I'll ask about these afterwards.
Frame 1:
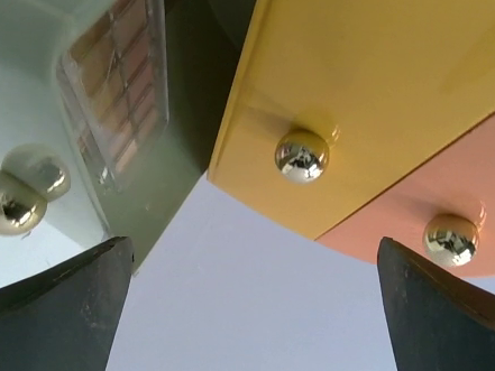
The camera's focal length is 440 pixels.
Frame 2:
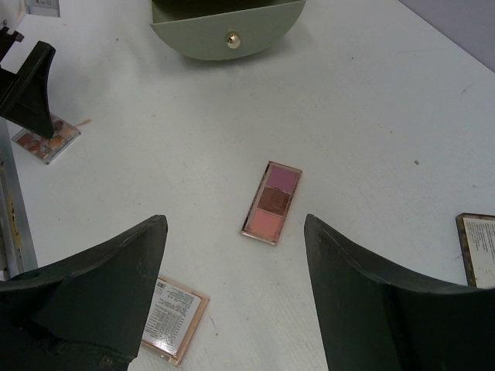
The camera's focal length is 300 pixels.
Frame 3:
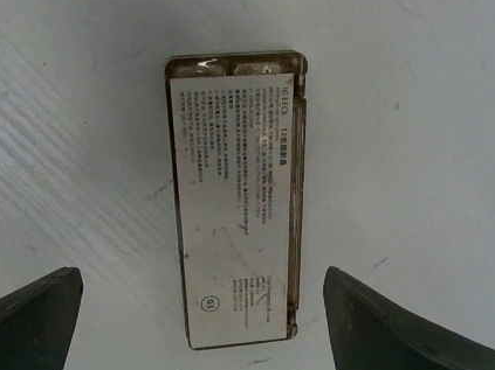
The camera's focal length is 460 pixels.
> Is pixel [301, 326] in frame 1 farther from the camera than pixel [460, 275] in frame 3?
Yes.
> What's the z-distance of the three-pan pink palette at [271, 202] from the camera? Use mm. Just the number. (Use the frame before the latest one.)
376
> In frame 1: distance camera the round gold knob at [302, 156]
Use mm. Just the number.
180
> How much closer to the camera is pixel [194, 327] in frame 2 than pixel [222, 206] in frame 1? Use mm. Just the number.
206
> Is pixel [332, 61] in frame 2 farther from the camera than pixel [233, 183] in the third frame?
Yes.
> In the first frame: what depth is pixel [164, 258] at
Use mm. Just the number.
507
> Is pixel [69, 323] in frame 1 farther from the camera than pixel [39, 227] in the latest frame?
No.
